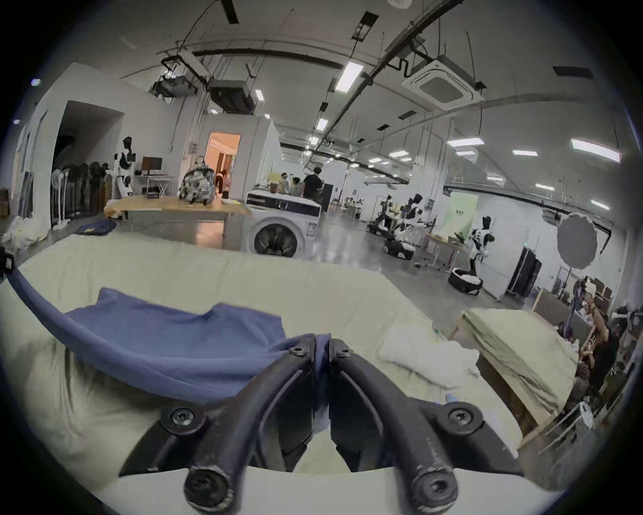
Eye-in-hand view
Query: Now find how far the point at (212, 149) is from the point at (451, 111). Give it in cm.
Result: Looks like 742.8 centimetres.
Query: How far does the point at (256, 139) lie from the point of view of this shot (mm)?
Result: Looks like 5197 millimetres.
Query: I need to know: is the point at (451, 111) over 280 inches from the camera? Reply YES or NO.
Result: NO.
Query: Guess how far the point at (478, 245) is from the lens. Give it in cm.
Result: About 272.2 centimetres.
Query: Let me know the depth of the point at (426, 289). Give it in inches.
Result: I'd estimate 110.8 inches.
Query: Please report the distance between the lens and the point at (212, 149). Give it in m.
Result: I'd estimate 5.182 metres.
